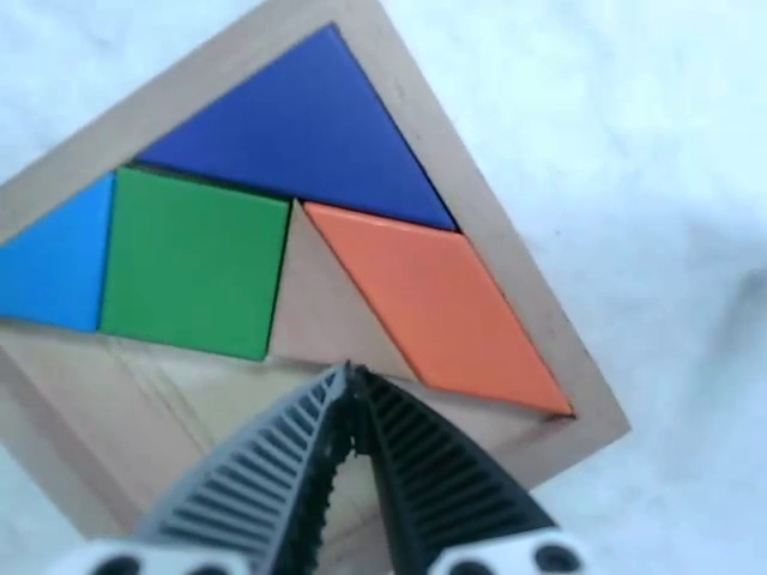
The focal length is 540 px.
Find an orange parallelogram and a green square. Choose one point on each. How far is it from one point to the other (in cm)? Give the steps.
Orange parallelogram: pixel (438, 306), depth: about 11.6 cm
Green square: pixel (193, 276), depth: about 11.3 cm
Offset across the image: about 5.2 cm
Depth offset = 11.6 - 11.3 = 0.3 cm
Distance = sqrt(offset across the image^2 + depth offset^2) = sqrt(5.2^2 + 0.3^2) = 5.2 cm
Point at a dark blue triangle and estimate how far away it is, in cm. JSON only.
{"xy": [299, 127], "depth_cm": 10.8}
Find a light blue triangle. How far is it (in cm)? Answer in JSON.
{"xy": [49, 258], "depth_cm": 11.2}
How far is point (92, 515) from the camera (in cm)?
12.7
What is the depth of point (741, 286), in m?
0.13
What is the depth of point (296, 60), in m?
0.10
